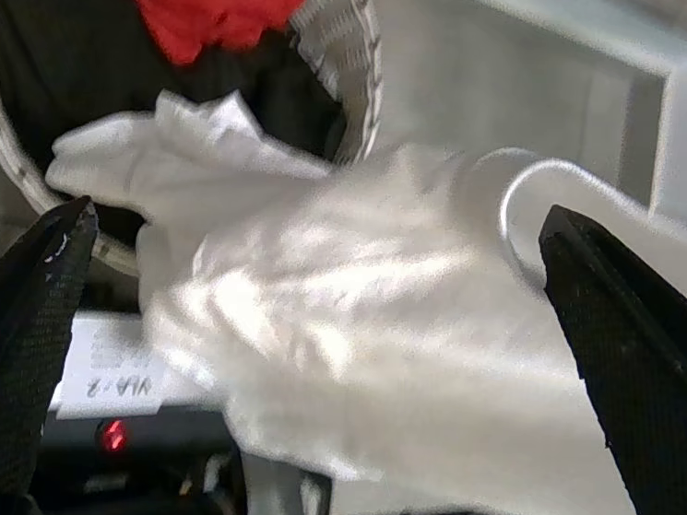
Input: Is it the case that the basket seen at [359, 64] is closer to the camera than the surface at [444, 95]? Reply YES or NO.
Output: YES
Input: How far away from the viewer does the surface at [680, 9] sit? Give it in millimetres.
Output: Around 1032 millimetres.
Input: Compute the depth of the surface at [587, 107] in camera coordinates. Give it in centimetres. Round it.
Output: 139 centimetres, roughly.
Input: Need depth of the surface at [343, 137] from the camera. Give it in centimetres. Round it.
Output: Somewhere near 63 centimetres.
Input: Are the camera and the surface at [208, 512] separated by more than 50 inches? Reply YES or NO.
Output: NO
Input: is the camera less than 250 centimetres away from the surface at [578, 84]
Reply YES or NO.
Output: YES
